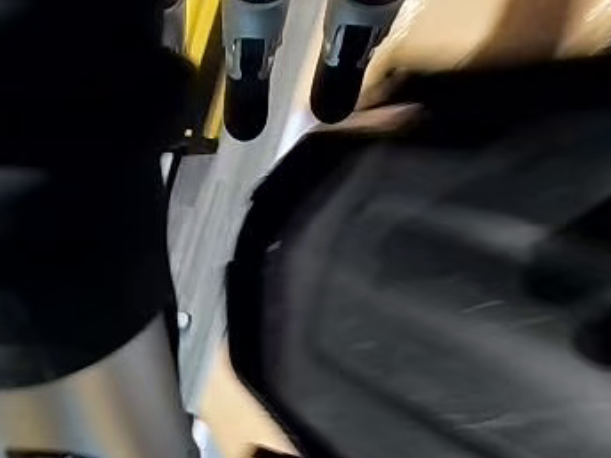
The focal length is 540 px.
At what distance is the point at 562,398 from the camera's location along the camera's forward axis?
0.181 metres

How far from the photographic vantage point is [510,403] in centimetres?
19.1

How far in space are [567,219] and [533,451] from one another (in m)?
0.074

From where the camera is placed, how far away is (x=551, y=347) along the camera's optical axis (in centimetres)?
18.8

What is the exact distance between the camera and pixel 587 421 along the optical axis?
0.569ft

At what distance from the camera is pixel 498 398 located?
19.4 centimetres

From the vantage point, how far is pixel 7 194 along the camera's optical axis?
59mm

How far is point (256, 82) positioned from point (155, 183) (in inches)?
3.89

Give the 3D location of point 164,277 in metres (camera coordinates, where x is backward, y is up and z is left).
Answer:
(-0.087, -0.008, 0.023)

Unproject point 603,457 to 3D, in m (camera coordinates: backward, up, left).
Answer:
(-0.168, -0.064, -0.082)

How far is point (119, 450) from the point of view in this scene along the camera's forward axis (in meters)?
0.092

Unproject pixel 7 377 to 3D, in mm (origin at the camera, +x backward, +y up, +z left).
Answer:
(-75, -23, 45)

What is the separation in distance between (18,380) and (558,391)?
0.162m

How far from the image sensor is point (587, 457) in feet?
0.562

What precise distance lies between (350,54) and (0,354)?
0.113m

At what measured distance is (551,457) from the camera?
0.178m
